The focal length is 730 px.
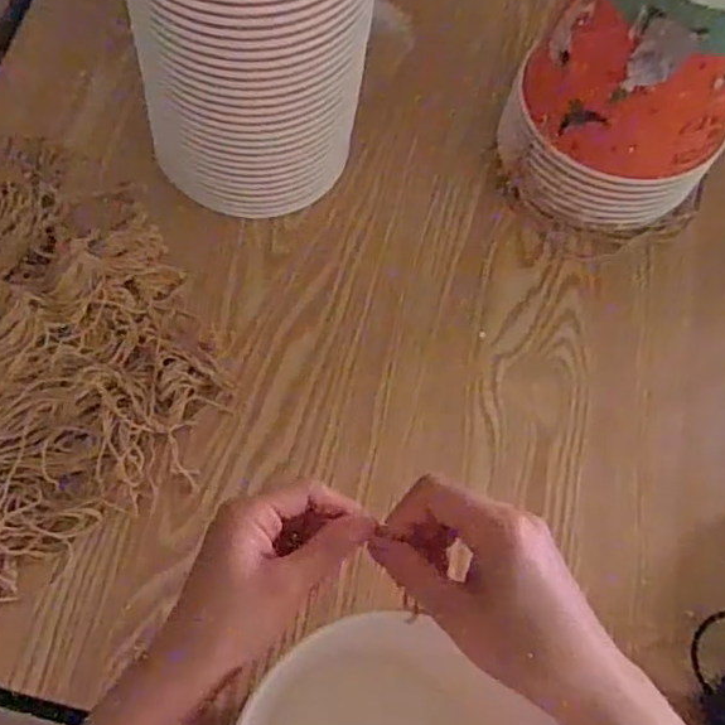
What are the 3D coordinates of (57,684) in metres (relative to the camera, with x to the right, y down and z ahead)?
(-0.198, 0.209, 0.434)

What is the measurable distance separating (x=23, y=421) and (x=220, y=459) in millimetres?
136

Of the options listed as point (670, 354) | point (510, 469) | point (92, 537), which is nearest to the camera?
point (92, 537)

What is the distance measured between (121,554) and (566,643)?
0.948ft

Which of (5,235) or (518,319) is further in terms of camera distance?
(518,319)

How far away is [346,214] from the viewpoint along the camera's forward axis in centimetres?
60.2

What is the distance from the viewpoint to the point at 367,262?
585 mm

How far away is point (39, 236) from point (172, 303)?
10.9cm

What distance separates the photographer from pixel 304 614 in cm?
34.8

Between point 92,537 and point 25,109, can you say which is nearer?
point 92,537

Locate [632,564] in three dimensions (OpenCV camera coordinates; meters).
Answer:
(0.177, 0.138, 0.513)

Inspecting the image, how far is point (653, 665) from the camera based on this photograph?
0.49 metres

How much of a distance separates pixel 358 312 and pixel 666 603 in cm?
29.0

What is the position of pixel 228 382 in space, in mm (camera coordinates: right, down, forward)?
(-100, 16, 523)

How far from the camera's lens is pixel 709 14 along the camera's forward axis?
47.0 centimetres

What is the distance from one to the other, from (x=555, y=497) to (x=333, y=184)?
300mm

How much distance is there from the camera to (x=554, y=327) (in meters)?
0.59

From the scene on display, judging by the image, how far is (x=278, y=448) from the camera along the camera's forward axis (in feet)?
1.69

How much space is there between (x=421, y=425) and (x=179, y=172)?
0.900 ft

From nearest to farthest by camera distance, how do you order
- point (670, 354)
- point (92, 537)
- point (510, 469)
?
point (92, 537), point (510, 469), point (670, 354)

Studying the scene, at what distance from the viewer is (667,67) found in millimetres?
500

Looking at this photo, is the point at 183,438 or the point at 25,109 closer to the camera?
the point at 183,438

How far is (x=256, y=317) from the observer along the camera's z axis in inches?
21.67
